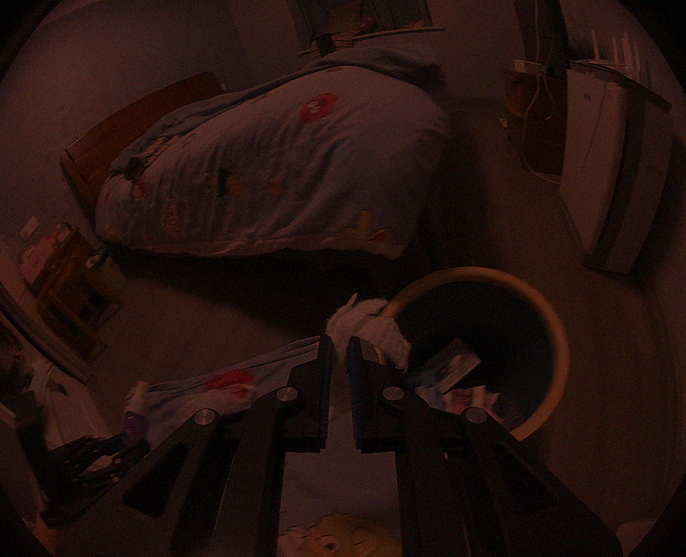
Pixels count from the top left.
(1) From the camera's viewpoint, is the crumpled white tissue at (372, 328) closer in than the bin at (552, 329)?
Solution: Yes
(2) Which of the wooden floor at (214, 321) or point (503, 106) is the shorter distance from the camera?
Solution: The wooden floor at (214, 321)
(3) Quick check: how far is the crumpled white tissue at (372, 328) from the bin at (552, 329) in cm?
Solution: 28.7 cm
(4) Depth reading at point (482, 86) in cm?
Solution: 182.4 cm
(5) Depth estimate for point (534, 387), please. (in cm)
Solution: 26.7 cm
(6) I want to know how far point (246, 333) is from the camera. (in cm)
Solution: 73.7 cm
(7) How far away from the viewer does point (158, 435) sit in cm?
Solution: 31.2 cm
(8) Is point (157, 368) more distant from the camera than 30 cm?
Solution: Yes
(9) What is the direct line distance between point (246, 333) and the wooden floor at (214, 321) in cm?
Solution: 16.3 cm
